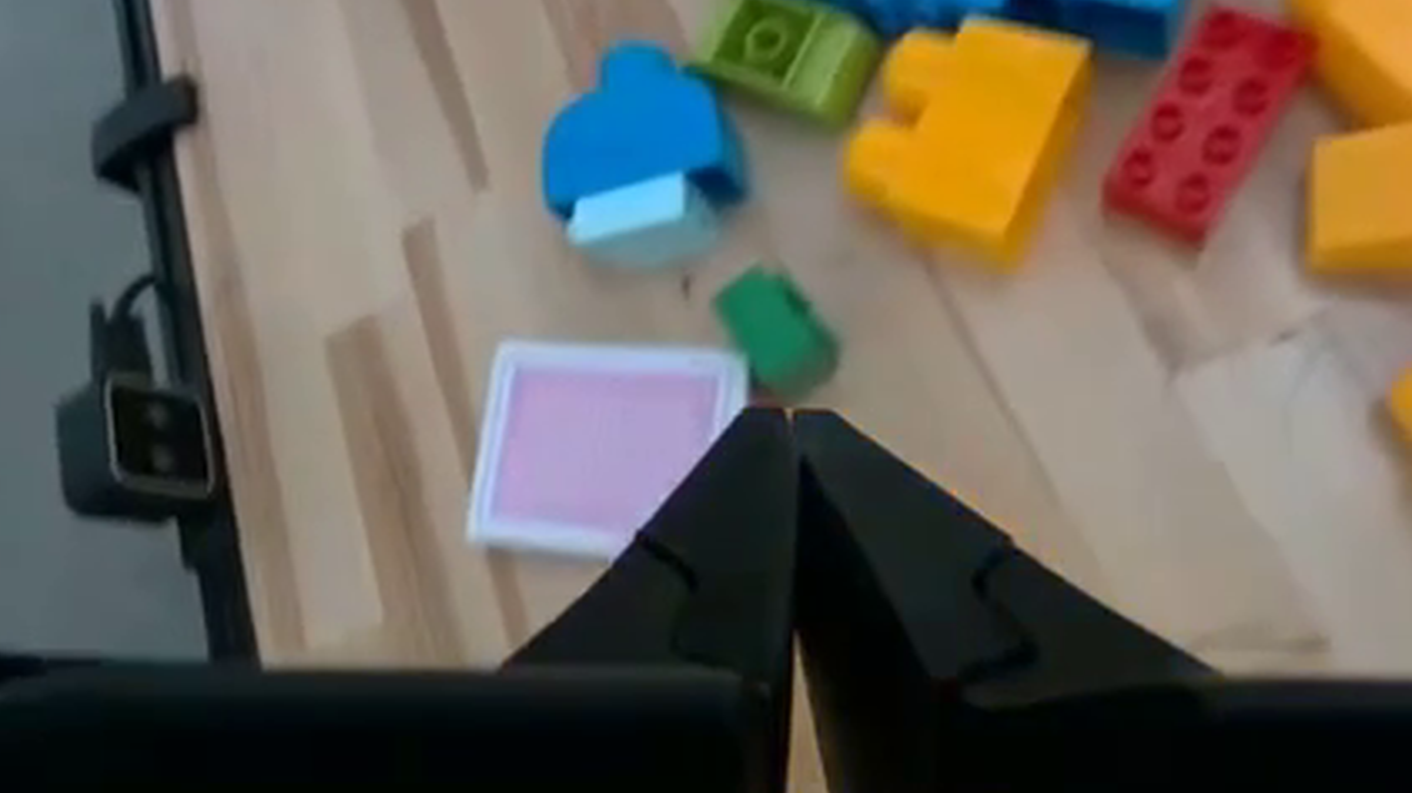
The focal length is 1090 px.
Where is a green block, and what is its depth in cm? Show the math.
Position in the image: (791, 48)
Endpoints: (768, 100), (808, 1)
Span in pixels = √((808 - 768)² + (100 - 1)²) = 107 px
Physical span ≈ 3.7 cm
Depth = focal length × physical span / span in pixels = 1090 × 3.7 / 107 = 37.7 cm
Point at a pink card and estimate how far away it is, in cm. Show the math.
Position in the image: (603, 416)
Endpoints: (597, 553), (619, 350)
Span in pixels = √((619 - 597)² + (553 - 350)²) = 204 px
Physical span ≈ 6.4 cm
Depth = focal length × physical span / span in pixels = 1090 × 6.4 / 204 = 34.2 cm
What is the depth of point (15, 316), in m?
1.757
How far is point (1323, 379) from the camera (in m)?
0.292
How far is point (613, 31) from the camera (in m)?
0.418
